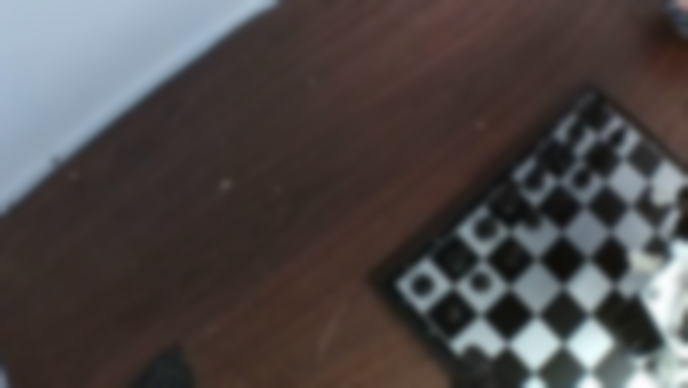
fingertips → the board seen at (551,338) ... 277 mm
